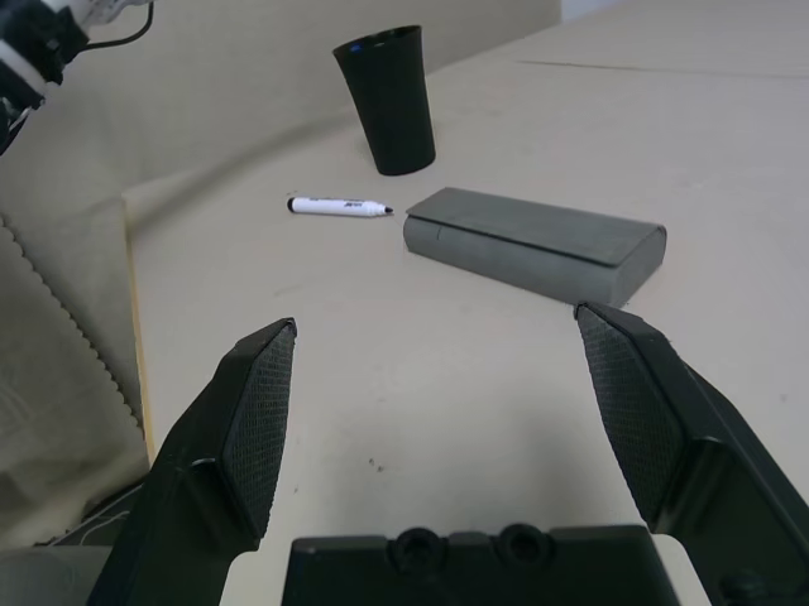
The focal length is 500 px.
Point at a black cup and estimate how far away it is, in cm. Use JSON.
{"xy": [381, 63], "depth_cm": 37.4}
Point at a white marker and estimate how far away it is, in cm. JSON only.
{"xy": [298, 205], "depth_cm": 41.2}
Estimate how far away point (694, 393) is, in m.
0.084
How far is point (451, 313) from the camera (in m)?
0.267
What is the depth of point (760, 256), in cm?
24.5
